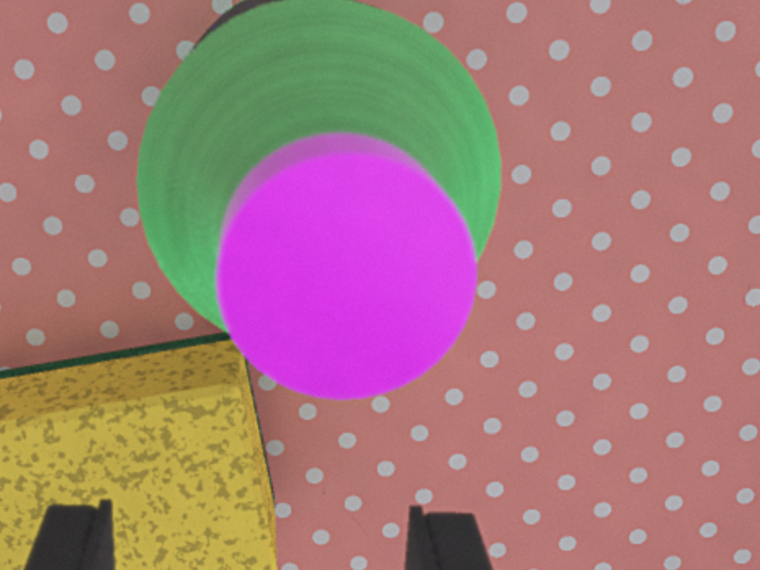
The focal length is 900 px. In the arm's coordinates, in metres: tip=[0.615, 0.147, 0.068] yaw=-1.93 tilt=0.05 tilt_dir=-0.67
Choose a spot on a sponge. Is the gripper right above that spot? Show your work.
Sponge: pixel (89, 448)
Going straight down, the gripper lands at: (257, 252)
Offset right in the picture ≈ -0.044 m
Offset up in the picture ≈ -0.043 m
Picture right, in the arm's axes = (cos(yaw), sin(yaw)) = (cos(-1.93), sin(-1.93)) = (-0.352, -0.936)
Picture up, in the arm's axes = (-sin(yaw), cos(yaw)) = (0.936, -0.352)
Move = offset right × picture right + offset up × picture up = -0.044 × (-0.352, -0.936) + (-0.043) × (0.936, -0.352) = (-0.025, 0.056) m
Target = tip + move = (0.615, 0.147) + (-0.025, 0.056) = (0.590, 0.203) m
Distance to move = √((-0.025)² + 0.056²) = 0.061 m
Lined up (within 0.02 m)? 0.061 ≥ 0.02, so no
